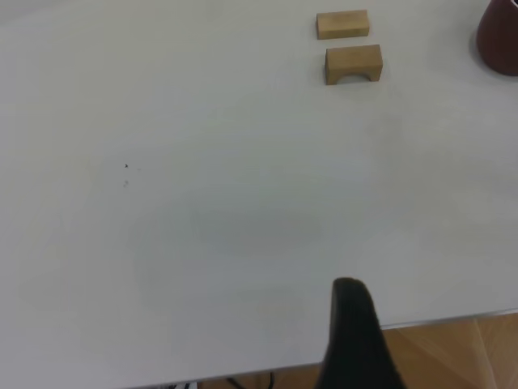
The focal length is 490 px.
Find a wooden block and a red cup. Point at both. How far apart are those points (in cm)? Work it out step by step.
Wooden block: at (350, 23), depth ~ 59.9 cm
Red cup: at (497, 36), depth ~ 53.3 cm
Offset across the image ~ 15.0 cm
Depth offset = 59.9 - 53.3 = 6.6 cm
Straight-line distance = sqrt(offset across the image**2 + depth offset**2) = sqrt(15.0**2 + 6.6**2) = 16.4 cm
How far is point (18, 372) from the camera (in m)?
0.46
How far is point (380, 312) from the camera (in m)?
0.46
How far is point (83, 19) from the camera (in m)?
0.65
